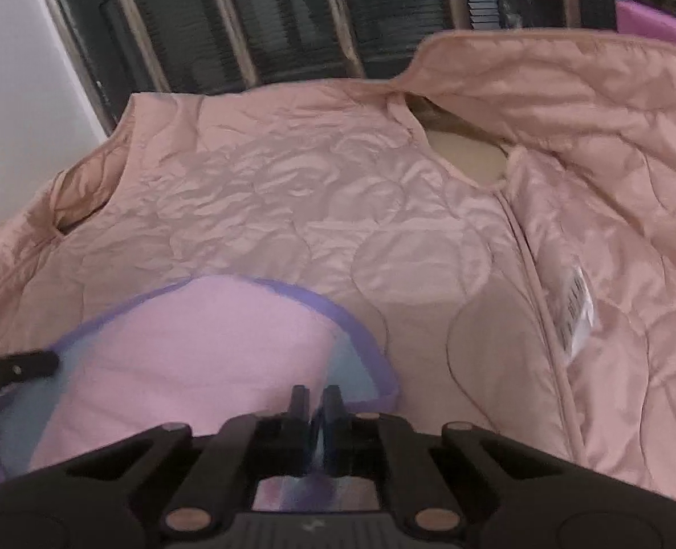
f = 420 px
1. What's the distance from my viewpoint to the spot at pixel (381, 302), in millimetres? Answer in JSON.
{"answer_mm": 236}
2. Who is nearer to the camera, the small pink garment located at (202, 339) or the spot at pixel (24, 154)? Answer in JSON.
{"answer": "small pink garment located at (202, 339)"}
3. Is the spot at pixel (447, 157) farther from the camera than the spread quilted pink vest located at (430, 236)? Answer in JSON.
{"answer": true}
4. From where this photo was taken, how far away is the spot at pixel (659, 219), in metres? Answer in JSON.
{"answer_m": 0.219}
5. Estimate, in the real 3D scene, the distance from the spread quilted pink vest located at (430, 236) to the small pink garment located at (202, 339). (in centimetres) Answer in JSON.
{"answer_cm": 15.4}
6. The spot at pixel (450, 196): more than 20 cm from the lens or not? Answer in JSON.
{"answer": true}
